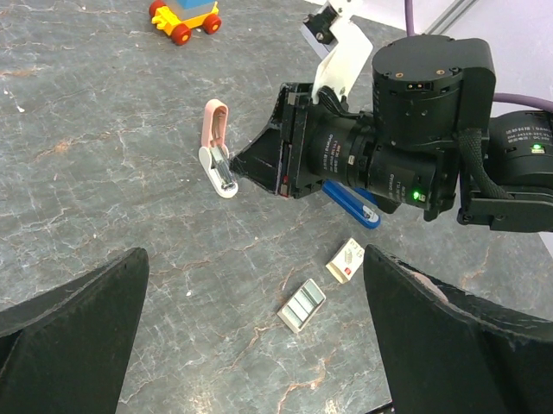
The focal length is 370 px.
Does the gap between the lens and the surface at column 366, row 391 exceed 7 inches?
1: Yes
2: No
1
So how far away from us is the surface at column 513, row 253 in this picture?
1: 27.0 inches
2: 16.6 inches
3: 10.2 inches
1
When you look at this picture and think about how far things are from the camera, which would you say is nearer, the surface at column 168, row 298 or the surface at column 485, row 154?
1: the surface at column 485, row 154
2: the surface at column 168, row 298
1
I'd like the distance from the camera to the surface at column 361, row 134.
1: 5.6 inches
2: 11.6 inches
2
